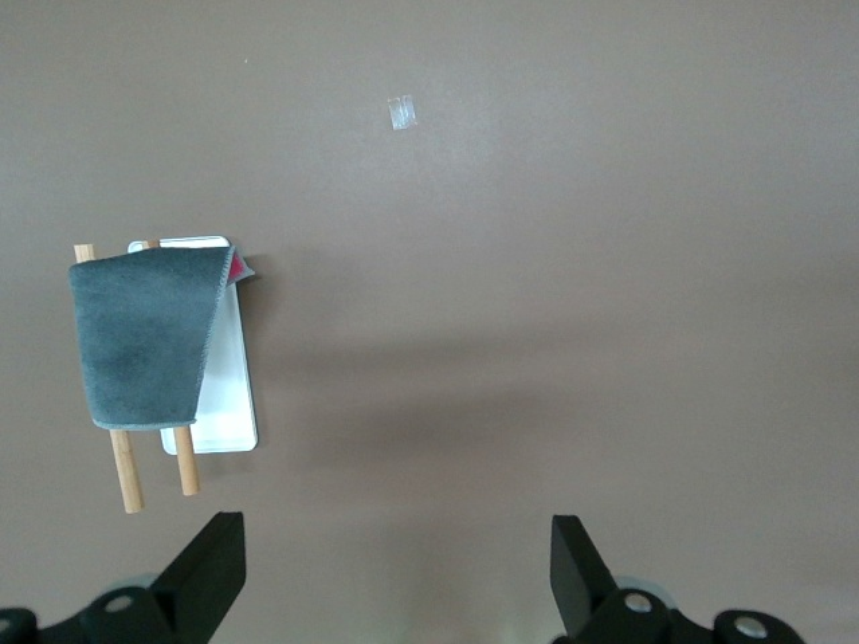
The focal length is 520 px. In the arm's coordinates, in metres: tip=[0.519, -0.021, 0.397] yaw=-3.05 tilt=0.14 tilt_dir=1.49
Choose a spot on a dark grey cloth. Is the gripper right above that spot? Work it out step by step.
Dark grey cloth: at (148, 302)
Where the gripper would land: (432, 301)
Gap right in the picture ≈ -0.237 m
Gap up in the picture ≈ 0.024 m
Picture right, in the arm's axes = (cos(yaw), sin(yaw)) = (cos(-3.05), sin(-3.05)) = (-0.996, -0.091)
Picture up, in the arm's axes = (-sin(yaw), cos(yaw)) = (0.091, -0.996)
Move = gap right × picture right + gap up × picture up = -0.237 × (-0.996, -0.091) + 0.024 × (0.091, -0.996) = (0.238, -0.002) m
Target = tip + move = (0.519, -0.021) + (0.238, -0.002) = (0.757, -0.023) m
Distance to move = √(0.238² + (-0.002)²) = 0.238 m
Lined up (within 0.02 m)? 0.238 ≥ 0.02, so no
